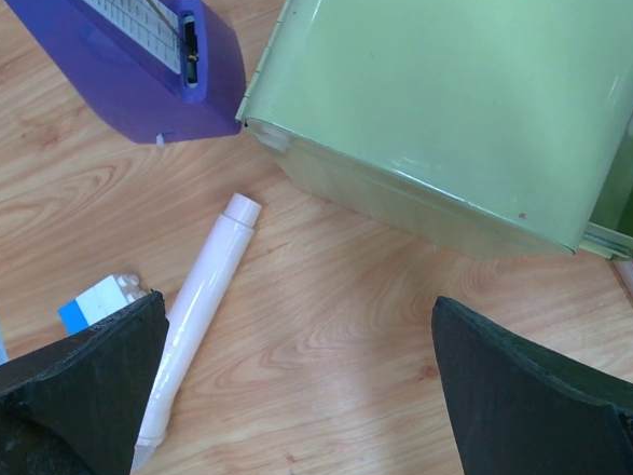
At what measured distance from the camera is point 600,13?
0.617ft

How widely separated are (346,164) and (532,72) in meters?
0.08

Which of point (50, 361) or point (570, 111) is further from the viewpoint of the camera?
point (570, 111)

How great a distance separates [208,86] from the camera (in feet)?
1.10

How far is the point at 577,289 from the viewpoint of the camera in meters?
0.35

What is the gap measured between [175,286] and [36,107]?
21.5 centimetres

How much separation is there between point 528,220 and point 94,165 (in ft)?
1.20

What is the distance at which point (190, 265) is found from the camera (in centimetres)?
39.3

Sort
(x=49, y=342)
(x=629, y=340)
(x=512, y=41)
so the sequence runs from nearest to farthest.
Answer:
(x=512, y=41), (x=629, y=340), (x=49, y=342)

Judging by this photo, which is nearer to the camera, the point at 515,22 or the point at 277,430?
the point at 515,22

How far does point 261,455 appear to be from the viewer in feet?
1.23

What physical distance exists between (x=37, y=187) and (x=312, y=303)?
10.78 inches

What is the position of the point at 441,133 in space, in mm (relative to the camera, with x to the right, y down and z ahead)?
(49, -41, 185)

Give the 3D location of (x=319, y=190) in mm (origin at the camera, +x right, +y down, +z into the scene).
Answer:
(2, -34, 341)

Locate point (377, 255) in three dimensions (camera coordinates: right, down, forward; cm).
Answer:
(4.9, 1.4, 37.4)

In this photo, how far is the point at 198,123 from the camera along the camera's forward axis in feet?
1.21

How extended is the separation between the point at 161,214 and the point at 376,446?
26.2cm

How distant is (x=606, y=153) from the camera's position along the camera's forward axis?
0.19 m

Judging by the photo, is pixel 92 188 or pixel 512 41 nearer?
pixel 512 41

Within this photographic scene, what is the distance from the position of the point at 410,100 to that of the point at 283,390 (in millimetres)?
269

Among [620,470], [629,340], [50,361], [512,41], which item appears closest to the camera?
[620,470]

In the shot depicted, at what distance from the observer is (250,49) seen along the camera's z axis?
400mm

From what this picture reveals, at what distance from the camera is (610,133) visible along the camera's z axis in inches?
7.46
